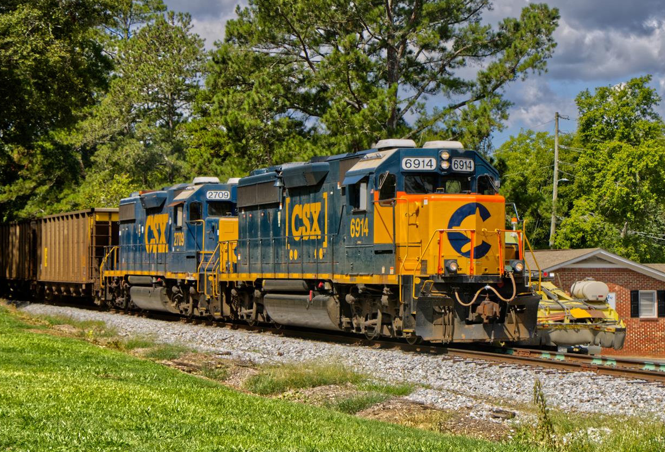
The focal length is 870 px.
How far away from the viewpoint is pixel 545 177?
64.0 metres

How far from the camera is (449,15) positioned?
124 feet

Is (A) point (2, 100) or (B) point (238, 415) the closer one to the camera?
(B) point (238, 415)

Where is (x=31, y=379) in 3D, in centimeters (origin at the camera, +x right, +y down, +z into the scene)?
(-458, 233, 1322)

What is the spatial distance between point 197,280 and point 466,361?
1262 centimetres

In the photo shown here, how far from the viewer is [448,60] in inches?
1513

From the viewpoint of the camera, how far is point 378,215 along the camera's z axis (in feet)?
61.4

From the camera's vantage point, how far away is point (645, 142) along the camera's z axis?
43903 millimetres

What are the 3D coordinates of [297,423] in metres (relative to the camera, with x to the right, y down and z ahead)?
(-0.42, 2.36, 10.37)

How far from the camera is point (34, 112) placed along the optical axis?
37.0m

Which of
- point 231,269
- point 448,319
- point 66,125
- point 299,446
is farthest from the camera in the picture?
point 66,125

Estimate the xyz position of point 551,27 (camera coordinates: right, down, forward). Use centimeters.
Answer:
(934, -844, 3691)

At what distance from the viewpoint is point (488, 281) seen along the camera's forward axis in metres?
17.7

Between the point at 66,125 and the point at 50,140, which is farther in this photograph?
the point at 50,140

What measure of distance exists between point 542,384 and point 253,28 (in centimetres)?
2755

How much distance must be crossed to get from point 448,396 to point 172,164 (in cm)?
5328

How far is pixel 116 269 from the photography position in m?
33.9

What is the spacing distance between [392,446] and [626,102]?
41.3 m

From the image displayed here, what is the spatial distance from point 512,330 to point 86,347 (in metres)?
9.44

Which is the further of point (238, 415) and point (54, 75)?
point (54, 75)

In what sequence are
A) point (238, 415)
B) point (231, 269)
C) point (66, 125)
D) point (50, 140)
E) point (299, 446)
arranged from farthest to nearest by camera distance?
point (50, 140)
point (66, 125)
point (231, 269)
point (238, 415)
point (299, 446)

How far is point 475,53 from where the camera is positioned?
38260mm

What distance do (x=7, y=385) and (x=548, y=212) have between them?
41.6m
